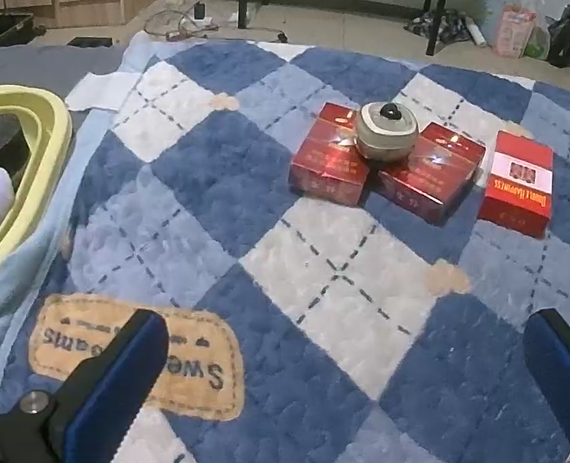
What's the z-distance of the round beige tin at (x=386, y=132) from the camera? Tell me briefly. About 270 millimeters.
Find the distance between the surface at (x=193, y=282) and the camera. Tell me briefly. Approximately 250 millimeters.
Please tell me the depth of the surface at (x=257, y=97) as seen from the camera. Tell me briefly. Estimated at 372 millimeters.
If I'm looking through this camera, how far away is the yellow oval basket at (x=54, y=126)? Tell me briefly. Maybe 309 millimeters.
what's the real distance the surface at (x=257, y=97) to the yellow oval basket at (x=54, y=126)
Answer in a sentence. I get 187 millimeters.
